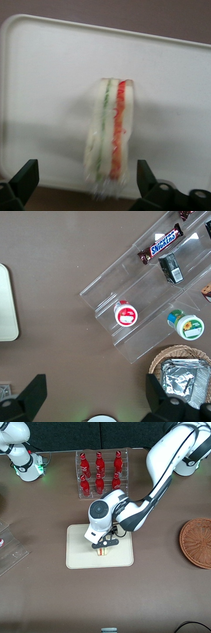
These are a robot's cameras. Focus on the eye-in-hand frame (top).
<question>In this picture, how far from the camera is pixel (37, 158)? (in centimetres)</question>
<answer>About 28.8 centimetres.</answer>
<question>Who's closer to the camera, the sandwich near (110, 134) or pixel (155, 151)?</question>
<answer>The sandwich near (110, 134).</answer>
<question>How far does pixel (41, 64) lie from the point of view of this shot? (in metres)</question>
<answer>About 0.256 metres.</answer>
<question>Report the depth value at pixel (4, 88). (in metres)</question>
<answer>About 0.264 metres.</answer>
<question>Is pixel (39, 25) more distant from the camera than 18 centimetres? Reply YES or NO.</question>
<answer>YES.</answer>
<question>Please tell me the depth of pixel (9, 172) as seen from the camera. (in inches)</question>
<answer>About 11.5 inches.</answer>
